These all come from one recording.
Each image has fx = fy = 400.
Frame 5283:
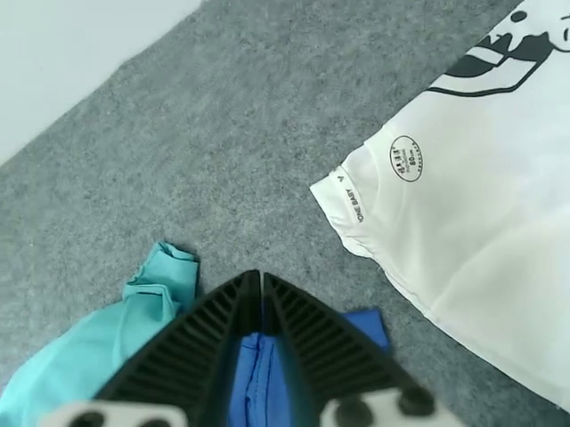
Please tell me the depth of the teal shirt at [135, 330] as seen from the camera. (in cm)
29.5 cm.
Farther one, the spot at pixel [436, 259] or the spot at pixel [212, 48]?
The spot at pixel [212, 48].
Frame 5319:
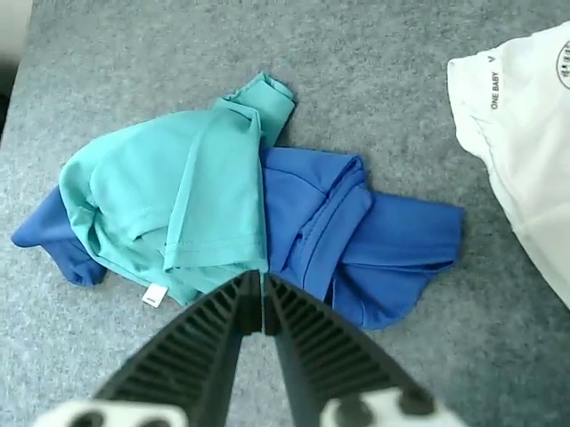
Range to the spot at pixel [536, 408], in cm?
21.8 cm.
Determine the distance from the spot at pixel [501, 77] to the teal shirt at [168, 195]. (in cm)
23.2 cm.
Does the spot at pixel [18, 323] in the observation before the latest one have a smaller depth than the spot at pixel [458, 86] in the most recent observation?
No.
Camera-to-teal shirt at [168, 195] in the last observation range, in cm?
29.3 cm.
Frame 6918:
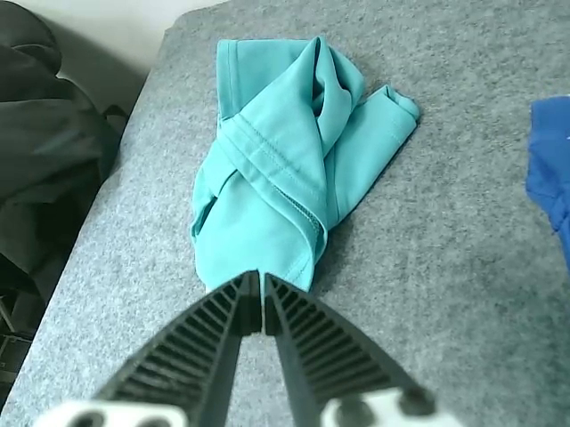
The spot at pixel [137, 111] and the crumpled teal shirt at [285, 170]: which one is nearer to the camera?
The crumpled teal shirt at [285, 170].
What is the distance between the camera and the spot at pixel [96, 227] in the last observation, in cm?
44.3 cm.
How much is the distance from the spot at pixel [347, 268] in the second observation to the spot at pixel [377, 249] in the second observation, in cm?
2.3 cm.
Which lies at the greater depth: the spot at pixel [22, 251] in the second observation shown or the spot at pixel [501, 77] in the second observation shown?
The spot at pixel [22, 251] in the second observation shown.
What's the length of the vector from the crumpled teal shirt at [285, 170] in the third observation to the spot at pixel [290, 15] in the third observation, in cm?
23.6 cm.
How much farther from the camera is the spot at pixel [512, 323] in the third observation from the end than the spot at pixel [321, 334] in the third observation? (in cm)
13.8 cm.
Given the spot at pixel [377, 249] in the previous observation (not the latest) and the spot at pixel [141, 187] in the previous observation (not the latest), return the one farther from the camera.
The spot at pixel [141, 187] in the previous observation (not the latest).
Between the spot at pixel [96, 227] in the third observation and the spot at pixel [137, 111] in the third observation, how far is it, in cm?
16.4 cm.
